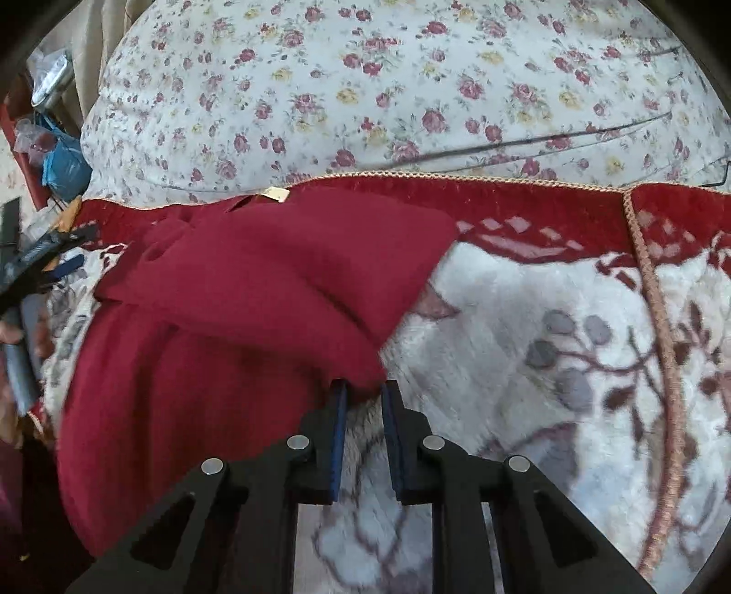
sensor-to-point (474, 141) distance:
24 centimeters
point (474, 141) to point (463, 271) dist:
17 centimeters
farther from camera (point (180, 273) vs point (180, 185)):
point (180, 185)
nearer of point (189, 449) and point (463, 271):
point (189, 449)
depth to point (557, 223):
21 centimeters
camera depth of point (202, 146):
33 centimeters
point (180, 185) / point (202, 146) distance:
10 centimeters
